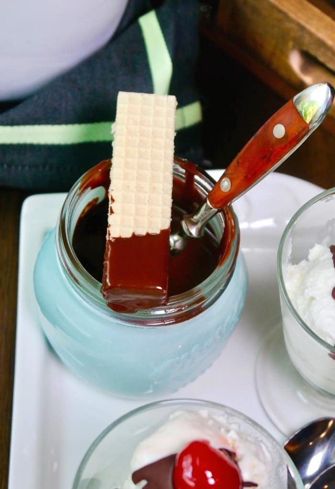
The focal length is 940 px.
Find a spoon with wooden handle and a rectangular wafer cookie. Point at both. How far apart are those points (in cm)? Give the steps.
Spoon with wooden handle: pixel (259, 156), depth ≈ 34.4 cm
Rectangular wafer cookie: pixel (139, 203), depth ≈ 34.2 cm
Gap across the image ≈ 4.7 cm
Depth gap = 34.4 - 34.2 = 0.2 cm
Distance = sqrt(gap across the image^2 + depth gap^2) = sqrt(4.7^2 + 0.2^2) = 4.7 cm
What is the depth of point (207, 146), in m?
0.50
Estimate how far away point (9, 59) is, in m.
0.41
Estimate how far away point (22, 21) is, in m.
0.39
